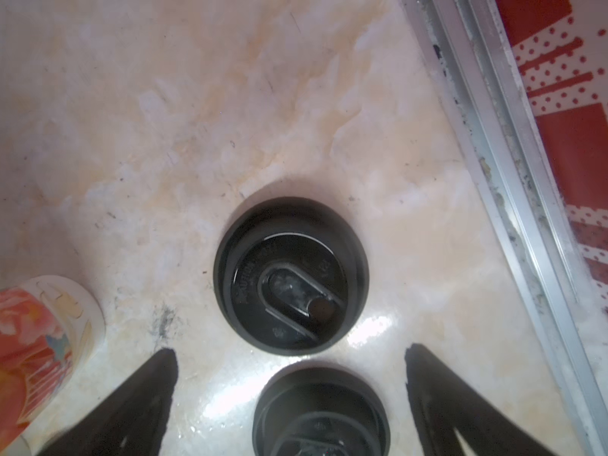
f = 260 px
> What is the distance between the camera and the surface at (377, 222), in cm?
15.4 cm.
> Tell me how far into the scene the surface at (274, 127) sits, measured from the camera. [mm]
141 mm.
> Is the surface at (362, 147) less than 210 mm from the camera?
Yes.
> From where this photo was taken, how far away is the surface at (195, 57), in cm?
13.2 cm.
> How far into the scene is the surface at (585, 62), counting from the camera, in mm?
146 mm.
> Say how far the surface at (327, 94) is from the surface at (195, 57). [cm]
7.3 cm.
